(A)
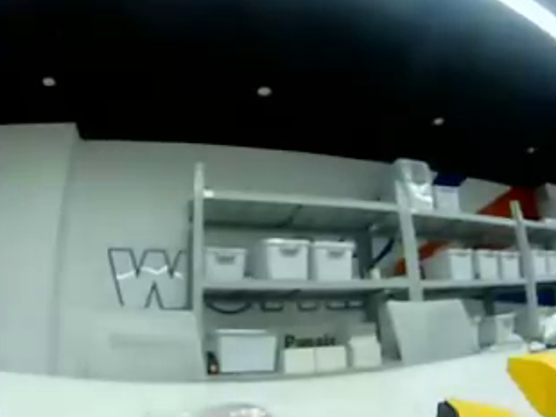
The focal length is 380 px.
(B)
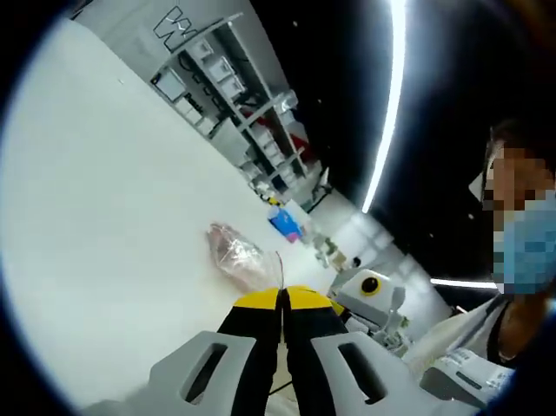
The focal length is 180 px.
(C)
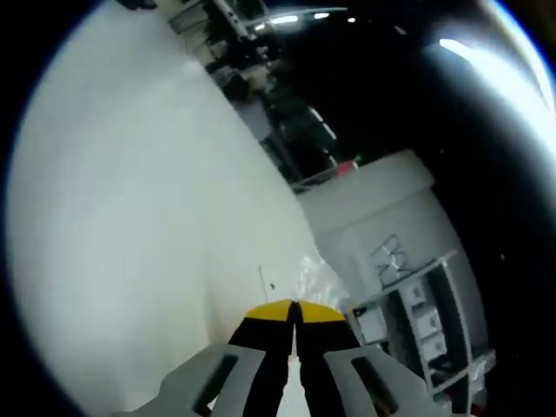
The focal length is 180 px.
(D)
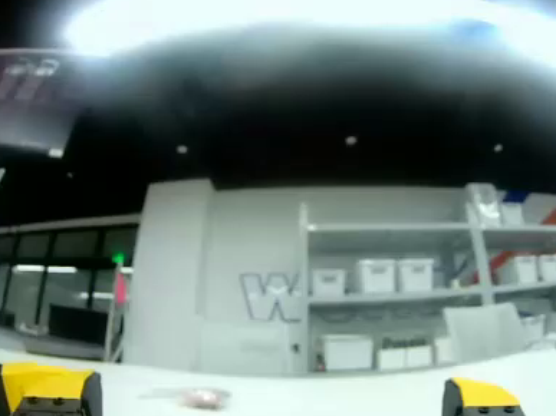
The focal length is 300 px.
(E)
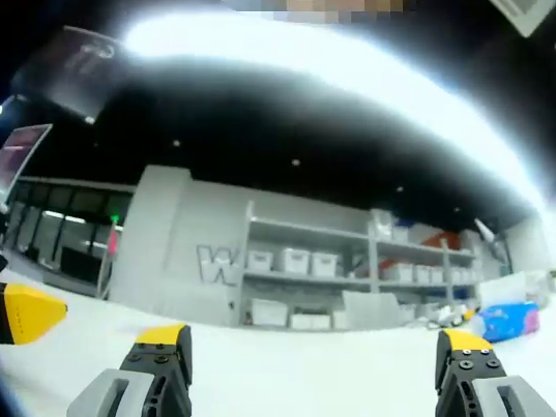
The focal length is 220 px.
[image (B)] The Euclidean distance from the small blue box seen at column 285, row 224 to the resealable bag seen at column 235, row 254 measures 1.6 feet.
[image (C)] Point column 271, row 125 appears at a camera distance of 6.3 feet.
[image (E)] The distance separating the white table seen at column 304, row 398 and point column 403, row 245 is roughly 9.7 feet.
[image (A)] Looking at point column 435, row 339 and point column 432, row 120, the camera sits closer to point column 435, row 339.
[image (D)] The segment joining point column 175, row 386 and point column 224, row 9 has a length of 6.2 feet.
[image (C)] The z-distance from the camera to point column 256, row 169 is 1.4 feet.
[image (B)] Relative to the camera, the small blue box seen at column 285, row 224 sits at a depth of 2.1 feet.
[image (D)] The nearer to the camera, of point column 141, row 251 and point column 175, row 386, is point column 175, row 386.
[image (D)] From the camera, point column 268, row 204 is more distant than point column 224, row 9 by 5.6 feet.
